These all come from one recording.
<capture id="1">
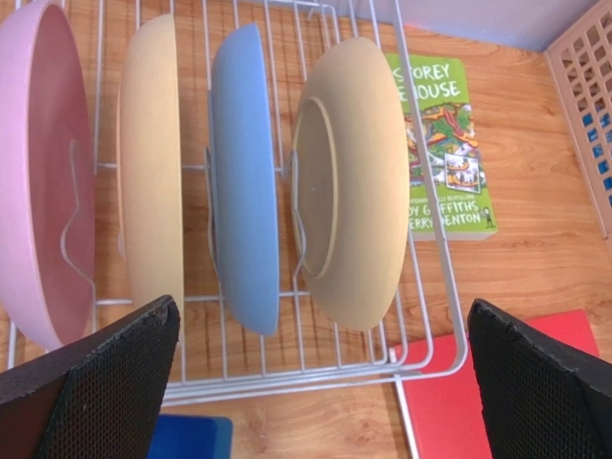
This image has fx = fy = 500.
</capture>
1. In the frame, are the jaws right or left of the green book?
left
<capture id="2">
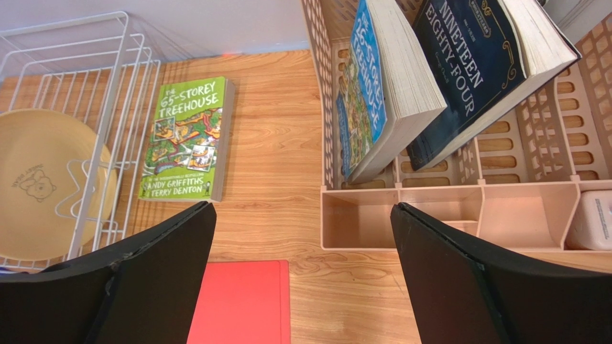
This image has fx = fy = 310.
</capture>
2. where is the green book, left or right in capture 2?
left
